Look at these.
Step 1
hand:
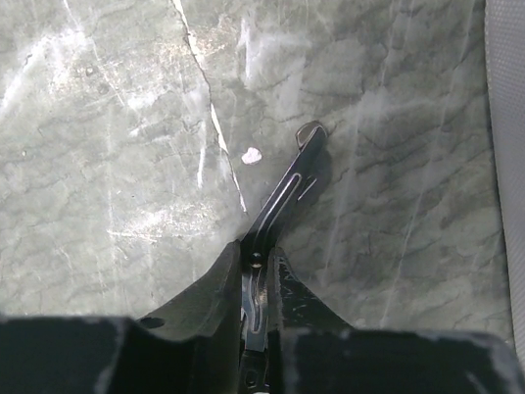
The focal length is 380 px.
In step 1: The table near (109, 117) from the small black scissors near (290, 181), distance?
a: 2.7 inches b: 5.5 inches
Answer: a: 2.7 inches
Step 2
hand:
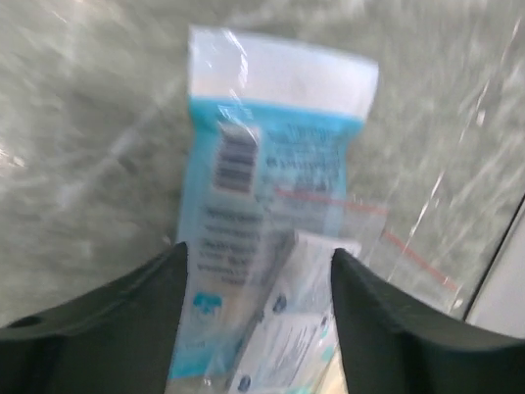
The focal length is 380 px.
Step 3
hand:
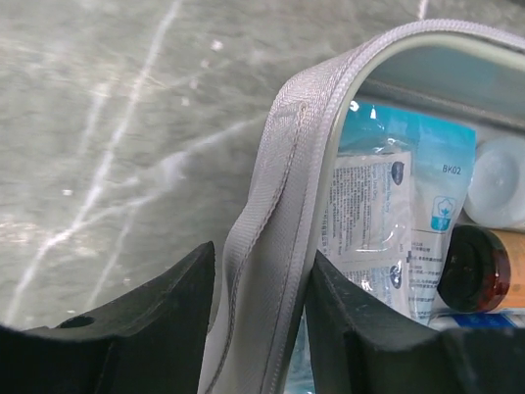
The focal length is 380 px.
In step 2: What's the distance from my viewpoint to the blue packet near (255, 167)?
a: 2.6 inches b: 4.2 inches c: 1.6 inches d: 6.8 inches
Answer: d: 6.8 inches
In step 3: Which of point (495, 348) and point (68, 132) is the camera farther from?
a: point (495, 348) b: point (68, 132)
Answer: b: point (68, 132)
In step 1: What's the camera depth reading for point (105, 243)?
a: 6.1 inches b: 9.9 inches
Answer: a: 6.1 inches
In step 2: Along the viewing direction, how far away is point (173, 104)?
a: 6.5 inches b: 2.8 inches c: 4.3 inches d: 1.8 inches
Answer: a: 6.5 inches
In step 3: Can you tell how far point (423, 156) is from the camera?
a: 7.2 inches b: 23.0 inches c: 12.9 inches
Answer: a: 7.2 inches
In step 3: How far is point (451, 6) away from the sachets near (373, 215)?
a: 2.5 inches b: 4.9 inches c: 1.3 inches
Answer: b: 4.9 inches
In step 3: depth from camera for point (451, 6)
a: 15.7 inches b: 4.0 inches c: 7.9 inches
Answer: c: 7.9 inches
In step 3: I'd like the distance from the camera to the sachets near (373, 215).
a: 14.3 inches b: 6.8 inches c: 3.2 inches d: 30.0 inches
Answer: b: 6.8 inches
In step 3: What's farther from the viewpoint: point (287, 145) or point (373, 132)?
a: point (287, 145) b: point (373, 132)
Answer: b: point (373, 132)
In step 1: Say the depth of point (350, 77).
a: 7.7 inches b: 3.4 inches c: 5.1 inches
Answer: c: 5.1 inches
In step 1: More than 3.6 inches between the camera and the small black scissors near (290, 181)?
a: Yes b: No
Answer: a: Yes
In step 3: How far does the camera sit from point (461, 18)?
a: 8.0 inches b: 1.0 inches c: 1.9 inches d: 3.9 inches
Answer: a: 8.0 inches
